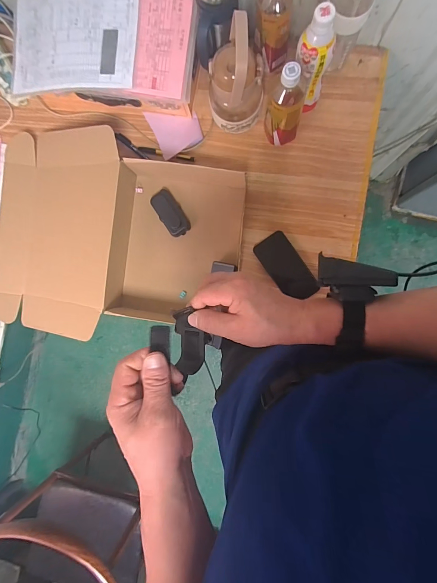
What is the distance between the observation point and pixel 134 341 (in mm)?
1399

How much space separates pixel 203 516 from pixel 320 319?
9.58 inches

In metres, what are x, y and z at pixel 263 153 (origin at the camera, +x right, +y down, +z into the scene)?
(0.101, -0.309, 0.656)

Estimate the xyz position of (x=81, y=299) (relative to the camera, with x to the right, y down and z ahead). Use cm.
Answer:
(-30.2, 1.9, 64.9)

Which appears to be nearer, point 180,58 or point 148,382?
point 148,382

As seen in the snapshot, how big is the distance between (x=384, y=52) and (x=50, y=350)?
5.268ft

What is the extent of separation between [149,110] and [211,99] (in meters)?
0.163

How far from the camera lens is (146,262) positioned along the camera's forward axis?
70.0cm

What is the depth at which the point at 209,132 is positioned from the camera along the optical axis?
0.674 meters

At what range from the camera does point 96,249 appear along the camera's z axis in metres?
0.629

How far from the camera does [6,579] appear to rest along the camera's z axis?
3.196 feet

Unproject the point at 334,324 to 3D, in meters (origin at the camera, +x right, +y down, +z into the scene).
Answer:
(0.122, 0.034, 0.306)

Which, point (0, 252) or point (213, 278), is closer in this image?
point (213, 278)

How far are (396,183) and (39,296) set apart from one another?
1.421 metres

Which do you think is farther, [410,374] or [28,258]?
[28,258]

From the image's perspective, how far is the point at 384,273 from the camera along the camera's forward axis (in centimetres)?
29.4

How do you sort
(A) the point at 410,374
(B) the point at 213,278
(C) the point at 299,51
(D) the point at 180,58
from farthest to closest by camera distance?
1. (D) the point at 180,58
2. (C) the point at 299,51
3. (B) the point at 213,278
4. (A) the point at 410,374

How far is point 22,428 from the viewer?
1393mm

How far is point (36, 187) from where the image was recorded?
711 mm

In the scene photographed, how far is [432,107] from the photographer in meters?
0.773

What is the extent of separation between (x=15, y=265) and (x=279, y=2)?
0.779m

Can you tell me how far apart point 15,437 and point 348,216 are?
1650 mm

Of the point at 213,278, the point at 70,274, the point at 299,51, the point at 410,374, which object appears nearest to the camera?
the point at 410,374
